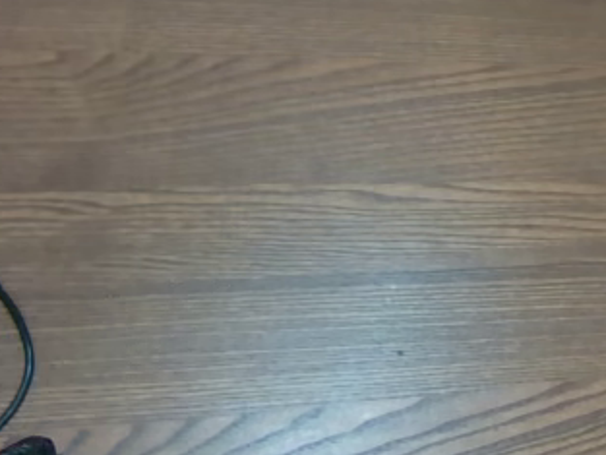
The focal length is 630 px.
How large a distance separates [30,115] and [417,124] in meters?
0.289

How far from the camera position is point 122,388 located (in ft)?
1.304

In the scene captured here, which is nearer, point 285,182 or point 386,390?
point 386,390

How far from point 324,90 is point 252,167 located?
9.5cm

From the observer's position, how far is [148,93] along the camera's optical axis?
0.496 metres

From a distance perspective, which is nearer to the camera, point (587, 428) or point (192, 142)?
point (587, 428)

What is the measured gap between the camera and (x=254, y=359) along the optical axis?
0.413m

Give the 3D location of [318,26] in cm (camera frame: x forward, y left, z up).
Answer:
(54.5, -1.5, 17.1)

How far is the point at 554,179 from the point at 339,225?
0.187 m

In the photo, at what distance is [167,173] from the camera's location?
0.467m

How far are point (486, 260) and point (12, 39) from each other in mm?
394

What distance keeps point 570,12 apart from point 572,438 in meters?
0.404

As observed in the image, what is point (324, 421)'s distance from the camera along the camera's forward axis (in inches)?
15.71

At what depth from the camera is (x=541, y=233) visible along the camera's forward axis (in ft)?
1.561

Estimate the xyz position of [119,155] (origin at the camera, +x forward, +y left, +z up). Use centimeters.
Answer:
(47.0, 12.9, 5.1)

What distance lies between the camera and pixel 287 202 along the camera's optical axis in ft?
1.529

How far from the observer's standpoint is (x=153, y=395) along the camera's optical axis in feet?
1.303

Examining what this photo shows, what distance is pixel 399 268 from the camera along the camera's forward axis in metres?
0.451

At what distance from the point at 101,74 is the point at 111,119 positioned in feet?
0.136

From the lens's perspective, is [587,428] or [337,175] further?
[337,175]

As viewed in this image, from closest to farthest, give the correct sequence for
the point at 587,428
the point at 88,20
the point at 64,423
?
the point at 64,423 < the point at 587,428 < the point at 88,20

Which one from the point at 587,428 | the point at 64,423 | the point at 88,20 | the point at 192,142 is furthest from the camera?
the point at 88,20

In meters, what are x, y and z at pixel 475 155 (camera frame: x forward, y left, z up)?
(0.503, -0.141, 0.058)
